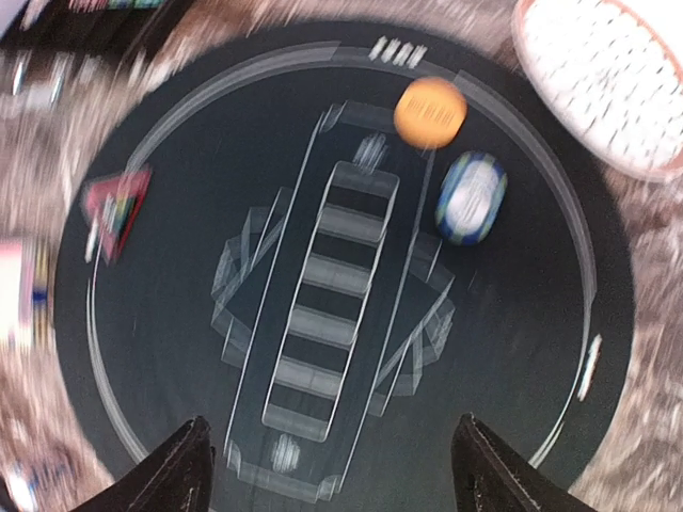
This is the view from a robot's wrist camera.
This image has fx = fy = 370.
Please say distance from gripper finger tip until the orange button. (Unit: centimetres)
About 23.4 centimetres.
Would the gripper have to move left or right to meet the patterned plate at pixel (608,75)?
Right, no doubt.
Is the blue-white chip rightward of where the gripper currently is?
yes
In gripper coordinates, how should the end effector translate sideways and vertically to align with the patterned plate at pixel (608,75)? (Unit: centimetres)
You'd move 25.3 centimetres to the right and 13.4 centimetres up.
